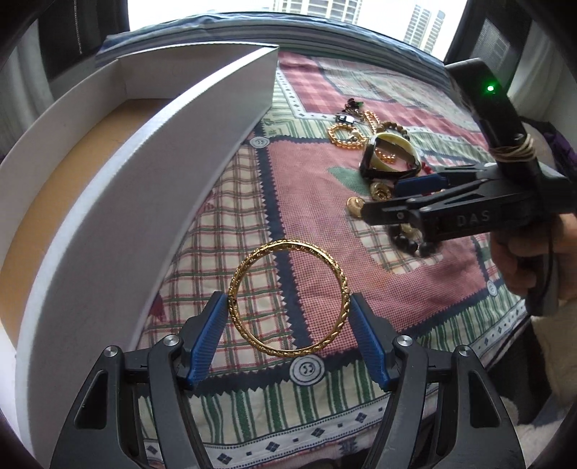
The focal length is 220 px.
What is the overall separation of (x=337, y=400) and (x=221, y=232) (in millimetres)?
158

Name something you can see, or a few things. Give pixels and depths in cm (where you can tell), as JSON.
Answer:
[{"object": "gold bangle", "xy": [289, 244]}, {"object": "white box", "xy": [144, 217], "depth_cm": 11.3}]

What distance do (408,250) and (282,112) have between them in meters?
0.251

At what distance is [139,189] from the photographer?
0.100 meters

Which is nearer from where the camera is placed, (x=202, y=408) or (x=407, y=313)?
(x=202, y=408)

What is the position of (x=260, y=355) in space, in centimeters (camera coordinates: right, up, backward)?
(-1.7, -7.6, -13.0)

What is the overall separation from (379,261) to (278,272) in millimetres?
90

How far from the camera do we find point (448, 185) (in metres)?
0.165

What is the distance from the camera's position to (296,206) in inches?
8.02

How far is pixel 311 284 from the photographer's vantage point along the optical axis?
16.6cm

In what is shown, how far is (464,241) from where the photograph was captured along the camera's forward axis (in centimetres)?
20.9

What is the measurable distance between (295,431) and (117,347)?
122 millimetres

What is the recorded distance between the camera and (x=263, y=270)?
0.559 feet

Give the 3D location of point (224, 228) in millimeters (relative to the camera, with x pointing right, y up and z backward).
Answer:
(-51, 9, -181)

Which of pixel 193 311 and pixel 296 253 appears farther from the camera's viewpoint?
pixel 296 253

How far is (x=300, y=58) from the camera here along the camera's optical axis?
0.433 meters

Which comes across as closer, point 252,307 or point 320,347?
point 320,347

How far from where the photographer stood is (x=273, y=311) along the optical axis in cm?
15.2
